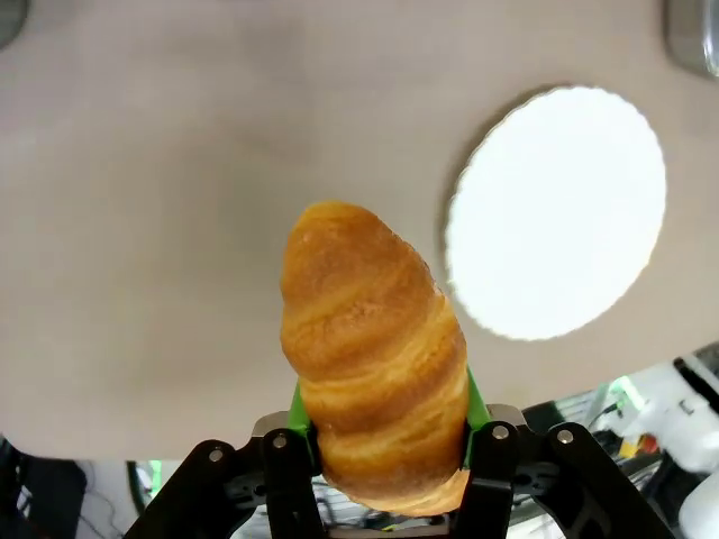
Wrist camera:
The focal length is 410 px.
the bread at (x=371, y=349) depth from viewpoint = 0.096 meters
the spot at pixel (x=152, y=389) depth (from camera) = 0.318 meters
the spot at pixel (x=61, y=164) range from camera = 0.215 meters
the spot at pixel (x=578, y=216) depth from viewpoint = 0.297 meters
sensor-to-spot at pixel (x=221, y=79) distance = 0.214 meters
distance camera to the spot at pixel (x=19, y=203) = 0.218 meters
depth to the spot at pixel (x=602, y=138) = 0.263 meters
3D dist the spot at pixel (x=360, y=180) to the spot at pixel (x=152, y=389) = 0.251 meters
